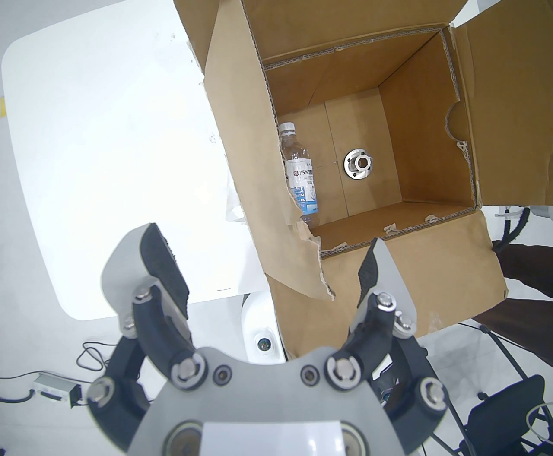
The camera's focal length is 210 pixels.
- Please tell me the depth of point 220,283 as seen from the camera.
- ~16.8 in
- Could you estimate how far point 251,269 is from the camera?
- ~16.8 in
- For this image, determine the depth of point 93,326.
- ~41.0 in
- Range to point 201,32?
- ~7.0 in
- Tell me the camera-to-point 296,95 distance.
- ~12.4 in
